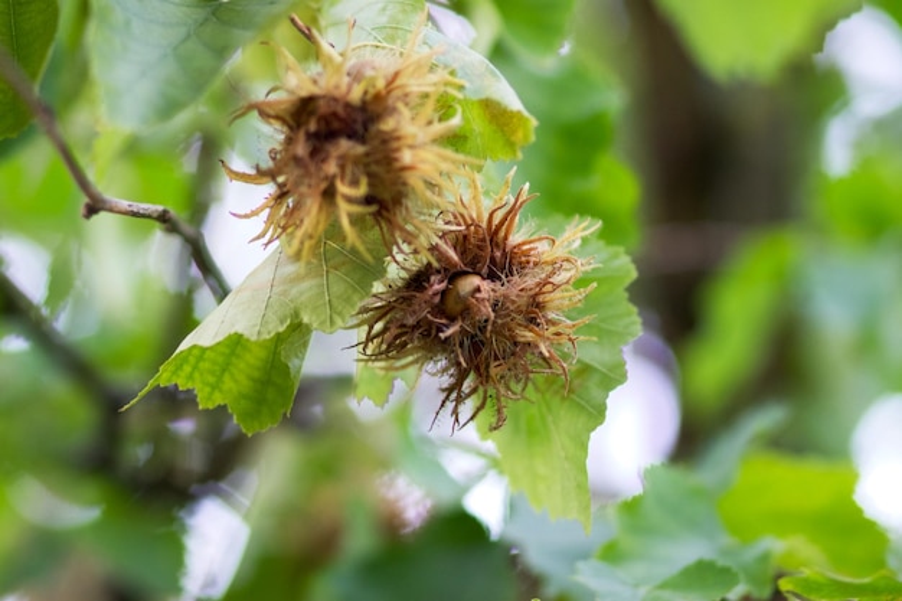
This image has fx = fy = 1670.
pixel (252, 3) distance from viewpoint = 408 millimetres.
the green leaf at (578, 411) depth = 438 millimetres.
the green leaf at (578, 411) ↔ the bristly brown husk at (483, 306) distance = 57 millimetres.
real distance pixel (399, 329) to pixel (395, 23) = 75 millimetres.
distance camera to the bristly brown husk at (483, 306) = 395 millimetres.
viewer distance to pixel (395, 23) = 410 millimetres.
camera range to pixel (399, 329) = 401 millimetres.
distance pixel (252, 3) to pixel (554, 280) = 100 millimetres.
